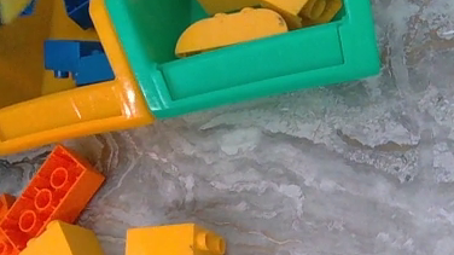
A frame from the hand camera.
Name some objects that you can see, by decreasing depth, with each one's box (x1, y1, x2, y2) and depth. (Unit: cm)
- orange toy brick: [0, 145, 105, 251]; 28.1 cm
- blue toy brick: [75, 45, 115, 86]; 27.6 cm
- yellow toy brick: [175, 7, 289, 58]; 24.6 cm

